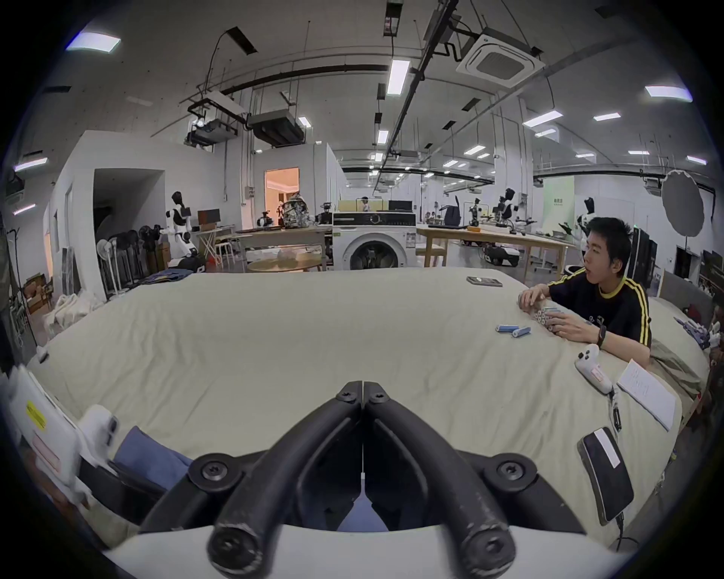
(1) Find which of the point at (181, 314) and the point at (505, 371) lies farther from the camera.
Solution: The point at (181, 314)
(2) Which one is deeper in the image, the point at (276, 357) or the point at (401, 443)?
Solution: The point at (276, 357)
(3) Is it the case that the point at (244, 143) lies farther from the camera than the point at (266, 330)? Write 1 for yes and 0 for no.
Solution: 1
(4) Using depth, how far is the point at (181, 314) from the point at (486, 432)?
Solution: 83.1 cm
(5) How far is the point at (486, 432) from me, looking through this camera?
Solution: 22.3 cm
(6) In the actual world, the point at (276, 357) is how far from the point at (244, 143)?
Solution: 691.8 cm
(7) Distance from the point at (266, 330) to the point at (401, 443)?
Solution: 49.4 cm
